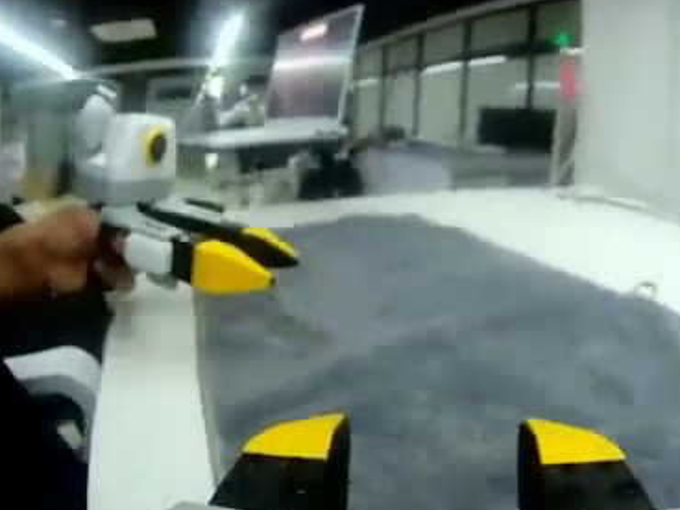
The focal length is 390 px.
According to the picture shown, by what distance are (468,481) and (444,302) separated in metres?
0.18

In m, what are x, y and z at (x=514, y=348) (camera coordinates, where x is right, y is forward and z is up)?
(0.109, 0.227, -0.061)

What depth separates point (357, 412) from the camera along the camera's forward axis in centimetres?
18.3

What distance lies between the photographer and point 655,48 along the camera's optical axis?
67.10 inches

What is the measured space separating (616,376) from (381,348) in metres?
0.15

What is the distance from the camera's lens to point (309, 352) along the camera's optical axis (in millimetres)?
240

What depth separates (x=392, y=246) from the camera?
1.427ft

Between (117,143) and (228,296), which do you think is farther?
(228,296)

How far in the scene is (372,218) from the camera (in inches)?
21.84

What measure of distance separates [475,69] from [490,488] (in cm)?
481.6

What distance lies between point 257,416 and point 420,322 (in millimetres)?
136

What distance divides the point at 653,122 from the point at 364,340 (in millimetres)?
2760

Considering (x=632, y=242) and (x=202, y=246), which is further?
(x=632, y=242)

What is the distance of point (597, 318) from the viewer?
0.25 metres

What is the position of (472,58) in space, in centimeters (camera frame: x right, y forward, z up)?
(149.7, 409.0, 238.5)

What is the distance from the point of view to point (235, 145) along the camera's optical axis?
593 millimetres

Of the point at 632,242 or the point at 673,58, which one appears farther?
the point at 673,58

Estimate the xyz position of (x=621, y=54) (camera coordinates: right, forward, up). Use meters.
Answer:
(1.895, 1.947, 1.436)

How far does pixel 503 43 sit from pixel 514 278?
14.292 feet

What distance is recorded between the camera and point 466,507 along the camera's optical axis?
123 millimetres

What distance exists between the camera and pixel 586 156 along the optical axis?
7.946 ft

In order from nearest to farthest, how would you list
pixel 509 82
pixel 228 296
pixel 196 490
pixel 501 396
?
pixel 196 490, pixel 501 396, pixel 228 296, pixel 509 82

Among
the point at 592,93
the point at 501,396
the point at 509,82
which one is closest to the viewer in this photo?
the point at 501,396
